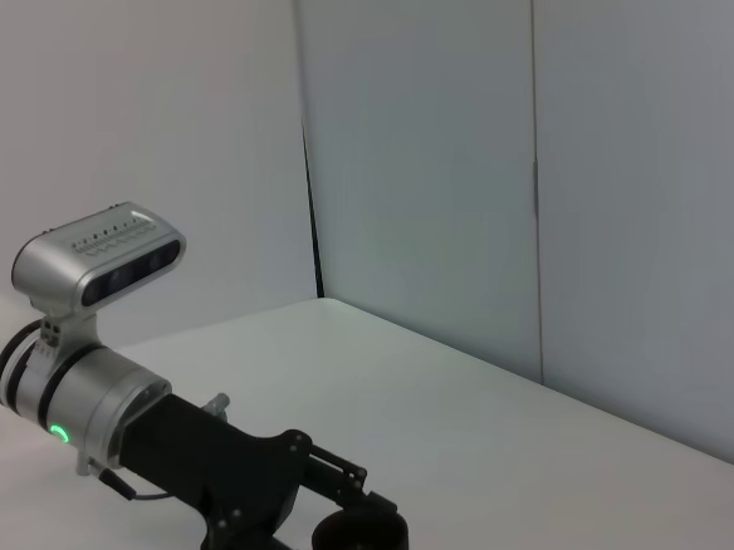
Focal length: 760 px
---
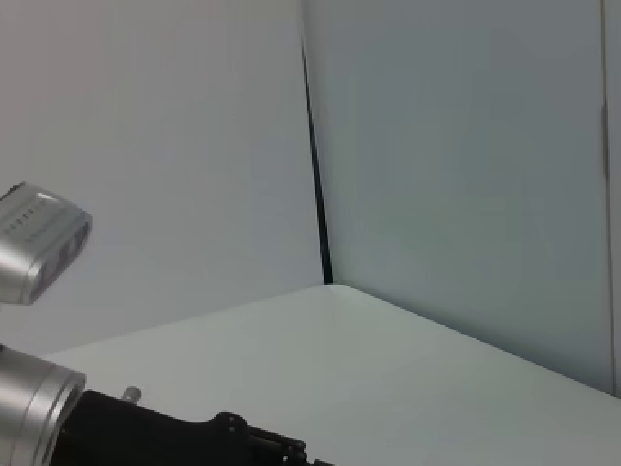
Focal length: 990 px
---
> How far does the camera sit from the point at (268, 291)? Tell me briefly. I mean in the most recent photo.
The camera is 101 centimetres from the point at (268, 291).
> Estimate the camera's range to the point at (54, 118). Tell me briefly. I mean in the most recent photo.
Maybe 87 centimetres.
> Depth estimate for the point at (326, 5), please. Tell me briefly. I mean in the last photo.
92 centimetres.
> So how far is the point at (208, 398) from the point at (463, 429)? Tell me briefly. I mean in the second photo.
Just about 21 centimetres.
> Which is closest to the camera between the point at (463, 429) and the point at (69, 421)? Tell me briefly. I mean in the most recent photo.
I'd say the point at (69, 421).
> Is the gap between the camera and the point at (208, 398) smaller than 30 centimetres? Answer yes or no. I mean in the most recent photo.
No
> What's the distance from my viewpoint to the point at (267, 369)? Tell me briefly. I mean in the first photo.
79 centimetres.
